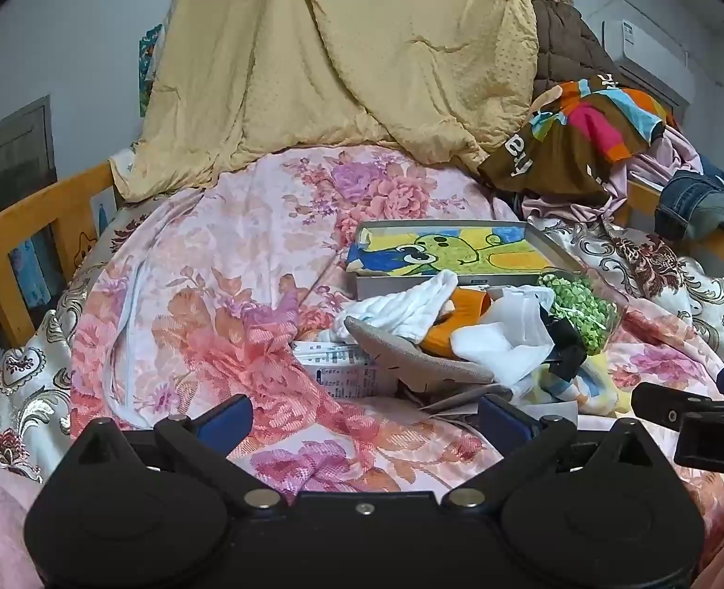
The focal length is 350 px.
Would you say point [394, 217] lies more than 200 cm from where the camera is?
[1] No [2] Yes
1
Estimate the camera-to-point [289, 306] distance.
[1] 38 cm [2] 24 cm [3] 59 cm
1
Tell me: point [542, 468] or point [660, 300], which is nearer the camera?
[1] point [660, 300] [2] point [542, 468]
2
